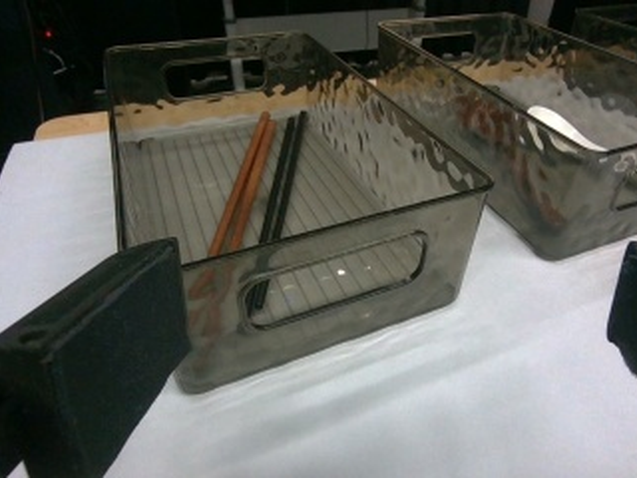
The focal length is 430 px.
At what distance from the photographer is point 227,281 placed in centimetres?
16.3

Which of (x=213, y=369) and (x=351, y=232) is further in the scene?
(x=213, y=369)

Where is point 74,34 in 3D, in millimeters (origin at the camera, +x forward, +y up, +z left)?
(1695, 764, 908)

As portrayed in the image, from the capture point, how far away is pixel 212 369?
0.627ft

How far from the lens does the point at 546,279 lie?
0.808 feet

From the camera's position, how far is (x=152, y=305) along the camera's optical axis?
75 millimetres

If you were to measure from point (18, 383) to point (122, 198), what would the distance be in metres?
0.138

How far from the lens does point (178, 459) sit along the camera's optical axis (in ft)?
0.587

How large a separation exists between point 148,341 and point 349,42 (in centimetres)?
193.3

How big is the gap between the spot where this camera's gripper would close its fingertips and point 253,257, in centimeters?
6.4

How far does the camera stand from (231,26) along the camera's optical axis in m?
1.595

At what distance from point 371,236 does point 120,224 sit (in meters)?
0.096

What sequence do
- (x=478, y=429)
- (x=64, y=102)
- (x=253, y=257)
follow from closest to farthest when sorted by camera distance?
(x=253, y=257) < (x=478, y=429) < (x=64, y=102)

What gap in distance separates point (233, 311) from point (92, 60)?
1909 millimetres

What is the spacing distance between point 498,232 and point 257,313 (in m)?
0.167

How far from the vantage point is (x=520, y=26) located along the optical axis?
1.357 feet

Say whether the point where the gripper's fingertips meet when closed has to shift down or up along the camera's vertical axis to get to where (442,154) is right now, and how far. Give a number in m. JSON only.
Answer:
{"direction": "up", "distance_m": 0.052}

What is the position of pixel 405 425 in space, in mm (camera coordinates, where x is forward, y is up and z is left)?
(184, -81, -38)

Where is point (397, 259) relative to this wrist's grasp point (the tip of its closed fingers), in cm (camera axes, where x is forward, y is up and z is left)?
(14.6, -0.5, -2.8)

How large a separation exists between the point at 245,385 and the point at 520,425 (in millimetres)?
124

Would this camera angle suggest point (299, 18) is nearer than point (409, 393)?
No

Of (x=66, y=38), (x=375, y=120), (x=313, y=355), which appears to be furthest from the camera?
(x=66, y=38)

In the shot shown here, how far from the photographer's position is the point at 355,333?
8.50 inches

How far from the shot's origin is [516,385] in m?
0.195

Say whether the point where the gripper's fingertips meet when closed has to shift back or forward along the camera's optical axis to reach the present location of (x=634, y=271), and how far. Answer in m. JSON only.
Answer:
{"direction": "back", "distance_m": 0.036}

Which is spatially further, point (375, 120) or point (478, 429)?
point (375, 120)

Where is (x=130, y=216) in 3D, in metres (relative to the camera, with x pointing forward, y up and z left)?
(0.190, 0.010, 0.079)
